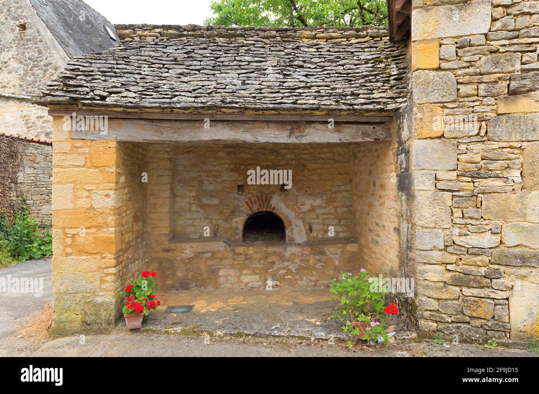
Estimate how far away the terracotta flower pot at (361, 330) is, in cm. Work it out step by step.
Edges: (360, 321), (360, 339)
True size ~ 20.4 cm
Apparent size = 339 - 321 = 18 px
Focal length ~ 340 px
Depth = focal length * true size / apparent size = 340 * 20.4 / 18 = 385.3 cm
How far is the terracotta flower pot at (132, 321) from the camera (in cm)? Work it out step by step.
Edges: (123, 316), (144, 316)
True size ~ 25.6 cm
Apparent size = 144 - 123 = 21 px
Depth = focal length * true size / apparent size = 340 * 25.6 / 21 = 414.5 cm
